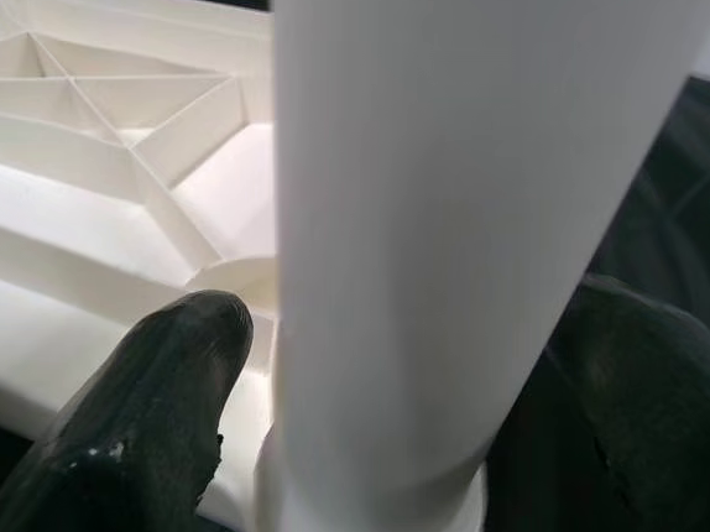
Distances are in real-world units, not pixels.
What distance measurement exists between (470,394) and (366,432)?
1.6 cm

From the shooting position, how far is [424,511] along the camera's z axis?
3.18 inches

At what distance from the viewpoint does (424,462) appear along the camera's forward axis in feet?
0.229

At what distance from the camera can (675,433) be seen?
0.065 metres

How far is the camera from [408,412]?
64 millimetres

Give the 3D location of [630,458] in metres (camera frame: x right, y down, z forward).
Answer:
(0.038, 0.026, 0.069)

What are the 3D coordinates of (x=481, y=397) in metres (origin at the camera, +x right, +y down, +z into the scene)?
(0.016, 0.017, 0.064)

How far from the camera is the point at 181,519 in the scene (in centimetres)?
6.4

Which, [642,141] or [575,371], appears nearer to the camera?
[642,141]

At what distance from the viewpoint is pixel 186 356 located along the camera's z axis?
0.230 feet

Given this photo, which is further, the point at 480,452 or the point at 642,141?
the point at 480,452

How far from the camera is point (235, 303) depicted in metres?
0.085

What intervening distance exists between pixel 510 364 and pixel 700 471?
26mm

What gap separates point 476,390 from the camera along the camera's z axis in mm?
62

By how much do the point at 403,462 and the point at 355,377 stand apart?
0.63 inches

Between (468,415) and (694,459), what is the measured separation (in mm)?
28

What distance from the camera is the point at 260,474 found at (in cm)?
10.3

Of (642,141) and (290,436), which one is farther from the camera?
(290,436)

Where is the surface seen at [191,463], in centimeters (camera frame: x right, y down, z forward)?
(-2.1, 2.6, 6.5)

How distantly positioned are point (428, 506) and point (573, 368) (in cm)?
3.1
